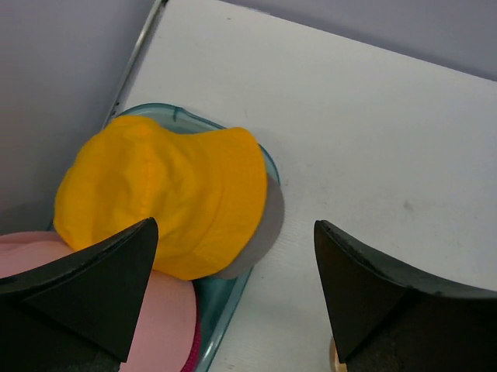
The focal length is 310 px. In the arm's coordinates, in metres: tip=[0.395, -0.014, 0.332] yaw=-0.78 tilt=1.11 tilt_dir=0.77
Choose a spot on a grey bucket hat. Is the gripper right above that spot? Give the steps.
Grey bucket hat: pixel (266, 221)
Where the gripper would land: (239, 243)
Offset right in the picture ≈ 0.031 m
Offset up in the picture ≈ 0.027 m
Picture right, in the arm's axes = (cos(yaw), sin(yaw)) = (cos(-0.78), sin(-0.78)) = (0.711, -0.703)
Picture up, in the arm's axes = (-sin(yaw), cos(yaw)) = (0.703, 0.711)
Move = offset right * picture right + offset up * picture up = 0.031 * (0.711, -0.703) + 0.027 * (0.703, 0.711) = (0.041, -0.003) m
Goal = tip + move = (0.395, -0.014) + (0.041, -0.003) = (0.436, -0.017) m
Distance to move = sqrt(0.041^2 + (-0.003)^2) = 0.041 m
Lined up (within 0.02 m)? 0.041 >= 0.02, so no
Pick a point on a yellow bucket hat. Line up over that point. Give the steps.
Yellow bucket hat: pixel (163, 194)
Where the gripper would land: (239, 243)
Offset right in the picture ≈ -0.068 m
Offset up in the picture ≈ 0.040 m
Picture right, in the arm's axes = (cos(yaw), sin(yaw)) = (cos(-0.78), sin(-0.78)) = (0.711, -0.703)
Picture up, in the arm's axes = (-sin(yaw), cos(yaw)) = (0.703, 0.711)
Move = offset right * picture right + offset up * picture up = -0.068 * (0.711, -0.703) + 0.040 * (0.703, 0.711) = (-0.020, 0.076) m
Goal = tip + move = (0.395, -0.014) + (-0.020, 0.076) = (0.375, 0.062) m
Distance to move = sqrt((-0.020)^2 + 0.076^2) = 0.079 m
Lined up before moving (within 0.02 m)? 0.079 >= 0.02, so no
